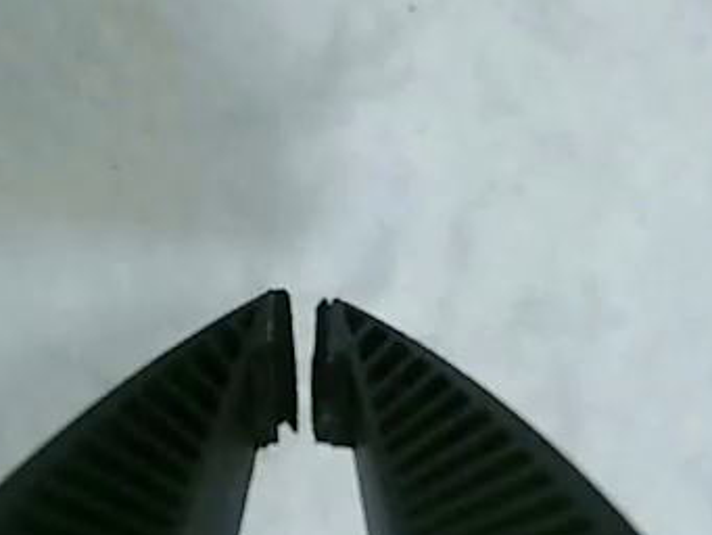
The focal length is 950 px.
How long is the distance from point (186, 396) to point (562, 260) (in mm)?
65

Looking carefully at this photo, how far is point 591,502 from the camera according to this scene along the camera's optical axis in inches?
3.64

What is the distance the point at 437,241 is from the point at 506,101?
0.023m

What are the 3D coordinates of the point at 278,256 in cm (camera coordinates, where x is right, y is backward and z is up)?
(-1.2, -14.4, 0.2)

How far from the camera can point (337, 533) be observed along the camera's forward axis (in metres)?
0.165

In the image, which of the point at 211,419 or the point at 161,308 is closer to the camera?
the point at 211,419

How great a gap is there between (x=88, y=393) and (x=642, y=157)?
93mm

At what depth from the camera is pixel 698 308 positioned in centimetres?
15.1

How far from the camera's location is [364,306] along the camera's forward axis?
147 mm

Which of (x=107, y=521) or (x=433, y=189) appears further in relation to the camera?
(x=433, y=189)

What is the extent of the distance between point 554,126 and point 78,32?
7.0cm

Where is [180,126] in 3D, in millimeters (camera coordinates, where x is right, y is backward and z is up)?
(-25, -136, 20)

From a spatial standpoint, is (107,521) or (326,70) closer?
(107,521)

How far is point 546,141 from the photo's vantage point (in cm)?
13.9

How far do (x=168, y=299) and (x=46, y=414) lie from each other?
2.8 cm

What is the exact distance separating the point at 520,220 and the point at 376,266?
0.023 m

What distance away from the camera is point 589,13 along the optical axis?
0.133 metres

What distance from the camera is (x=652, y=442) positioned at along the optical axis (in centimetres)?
16.0

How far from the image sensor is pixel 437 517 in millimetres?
92

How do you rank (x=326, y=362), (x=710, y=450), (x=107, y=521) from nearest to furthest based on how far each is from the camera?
(x=107, y=521), (x=326, y=362), (x=710, y=450)

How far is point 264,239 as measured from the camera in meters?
0.143

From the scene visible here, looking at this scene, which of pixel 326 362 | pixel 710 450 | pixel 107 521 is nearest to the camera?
pixel 107 521

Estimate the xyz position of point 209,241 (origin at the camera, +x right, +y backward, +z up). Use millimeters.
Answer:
(-22, -143, 4)
